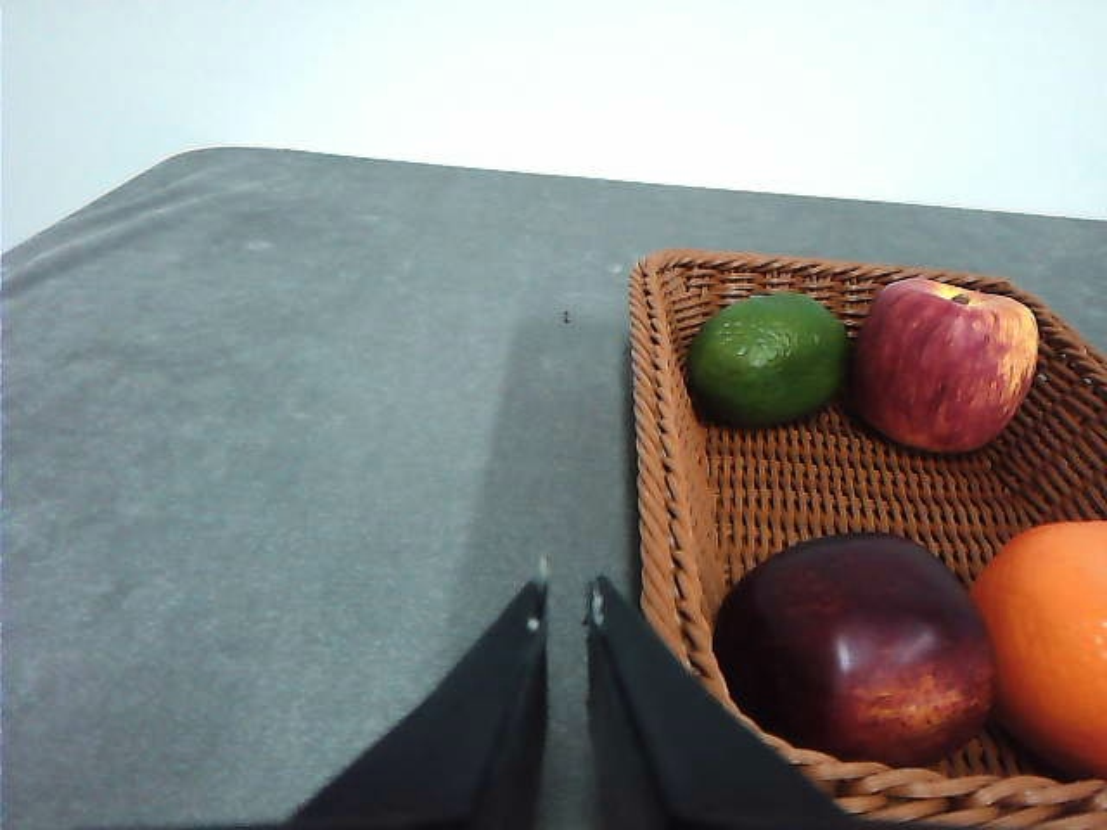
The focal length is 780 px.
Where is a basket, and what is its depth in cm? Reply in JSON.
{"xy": [729, 497], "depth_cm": 31.8}
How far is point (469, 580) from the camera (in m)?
0.286
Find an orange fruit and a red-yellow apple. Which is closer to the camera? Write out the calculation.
Orange fruit: pixel (1040, 595), depth ≈ 21.0 cm
Red-yellow apple: pixel (947, 353), depth ≈ 31.7 cm
Depths: 21.0 < 31.7
Answer: orange fruit
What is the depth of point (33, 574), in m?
0.272
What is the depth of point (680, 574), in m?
0.205
